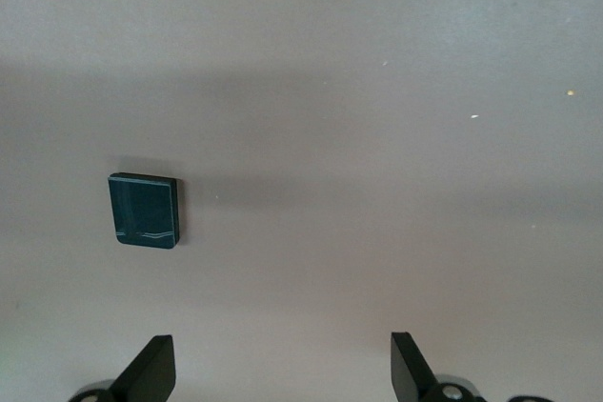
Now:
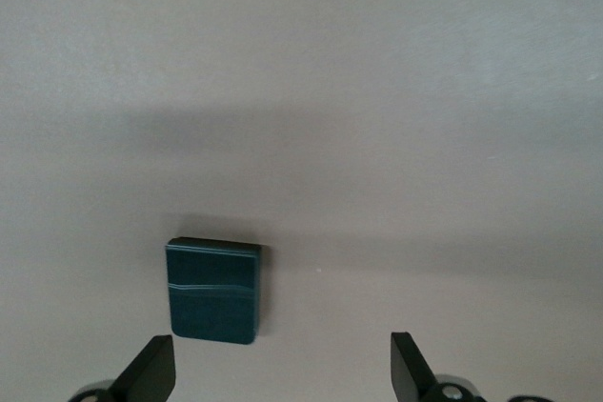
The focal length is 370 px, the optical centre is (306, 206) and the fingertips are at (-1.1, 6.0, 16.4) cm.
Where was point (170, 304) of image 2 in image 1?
[114, 220]
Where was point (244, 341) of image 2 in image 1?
[167, 246]
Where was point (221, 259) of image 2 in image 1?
[147, 188]
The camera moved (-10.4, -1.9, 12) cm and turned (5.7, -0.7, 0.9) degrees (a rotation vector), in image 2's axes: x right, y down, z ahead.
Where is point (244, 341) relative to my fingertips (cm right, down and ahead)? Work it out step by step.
Same point in image 1: (167, 246)
Lens distortion: small
With the camera's turn undone = (167, 246) rotated by (-5.7, 0.7, -0.9) degrees = (171, 286)
Shift in x = 171 - 244 = -73 px
Pixels from centre = 171 - 306 = -135 px
Depth = (focal length * move right - pixels from centre * move ahead) / shift = (370 * (-10.4) - (-135) * 12) / (-73) = (-3848 - (-1620)) / (-73) = -2228 / (-73) = 30.5 cm
Right of the camera = (x - centre x) * depth / focal length = (244 - 306) * 30.5 / 370 = -5.1 cm
Down from the camera = (y - centre y) * depth / focal length = (341 - 206) * 30.5 / 370 = 11.1 cm
From the fingertips = (right, down, depth) - fingertips = (-5.1, 11.1, 30.5) - (-1.1, 6.0, 16.4) = (-4.0, 5.1, 14.1) cm
Would closing now pinch that exact spot? no
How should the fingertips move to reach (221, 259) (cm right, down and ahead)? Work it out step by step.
Same point in image 1: (147, 188)
Lens distortion: small
With the camera's turn undone = (147, 188) rotated by (-5.7, 0.7, -0.9) degrees = (152, 227)
Shift in x = 152 - 221 = -69 px
Pixels from centre = 152 - 306 = -154 px
Depth = (focal length * move right - pixels from centre * move ahead) / shift = (370 * (-10.4) - (-154) * 12) / (-69) = (-3848 - (-1848)) / (-69) = -2000 / (-69) = 29.0 cm
Right of the camera = (x - centre x) * depth / focal length = (221 - 306) * 29.0 / 370 = -6.7 cm
Down from the camera = (y - centre y) * depth / focal length = (259 - 206) * 29.0 / 370 = 4.2 cm
From the fingertips = (right, down, depth) - fingertips = (-6.7, 4.2, 29.0) - (-1.1, 6.0, 16.4) = (-5.6, -1.8, 12.6) cm
Would closing now pinch that exact spot? no
